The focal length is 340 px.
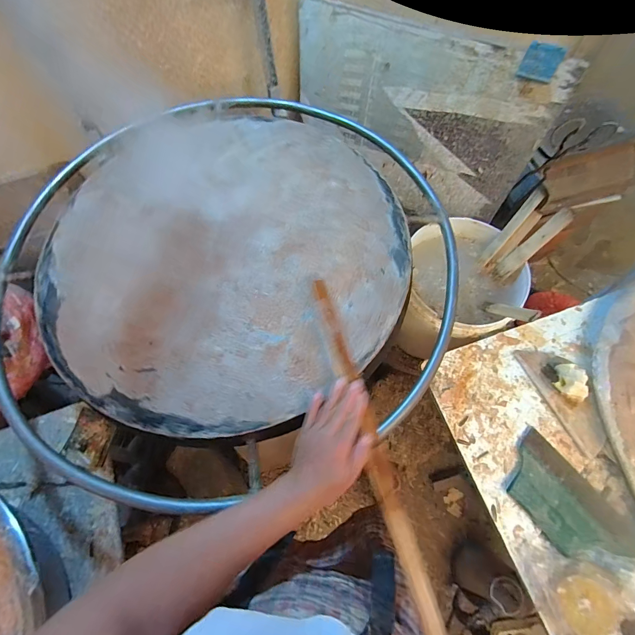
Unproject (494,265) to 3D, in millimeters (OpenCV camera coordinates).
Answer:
(425, -125, 810)

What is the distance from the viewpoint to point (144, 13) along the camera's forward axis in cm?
68.6

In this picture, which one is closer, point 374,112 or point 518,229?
point 518,229

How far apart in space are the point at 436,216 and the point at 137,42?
732 millimetres

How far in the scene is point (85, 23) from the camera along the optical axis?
0.68 meters

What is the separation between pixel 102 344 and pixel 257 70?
0.76 metres

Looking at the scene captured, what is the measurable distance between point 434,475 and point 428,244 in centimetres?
84.4

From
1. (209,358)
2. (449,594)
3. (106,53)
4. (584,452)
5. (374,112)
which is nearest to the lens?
(209,358)

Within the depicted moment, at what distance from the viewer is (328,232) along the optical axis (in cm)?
59.7

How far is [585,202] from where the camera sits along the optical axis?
1.09m

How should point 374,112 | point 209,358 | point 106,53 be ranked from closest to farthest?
point 209,358 → point 106,53 → point 374,112

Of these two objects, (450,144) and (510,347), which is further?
(450,144)

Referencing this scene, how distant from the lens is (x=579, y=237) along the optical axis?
1694 millimetres

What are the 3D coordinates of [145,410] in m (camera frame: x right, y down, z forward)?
(-0.247, 0.134, 0.484)

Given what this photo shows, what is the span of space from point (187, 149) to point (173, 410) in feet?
1.60

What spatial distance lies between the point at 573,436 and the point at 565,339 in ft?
0.66

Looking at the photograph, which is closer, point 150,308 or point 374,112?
point 150,308

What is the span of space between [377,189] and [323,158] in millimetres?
129

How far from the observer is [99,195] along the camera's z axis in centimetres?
64.1

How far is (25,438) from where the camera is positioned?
1.655ft

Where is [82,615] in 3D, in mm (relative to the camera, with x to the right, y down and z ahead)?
(-176, 223, 252)

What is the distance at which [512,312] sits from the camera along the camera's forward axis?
0.71m

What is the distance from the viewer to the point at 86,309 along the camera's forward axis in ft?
1.80
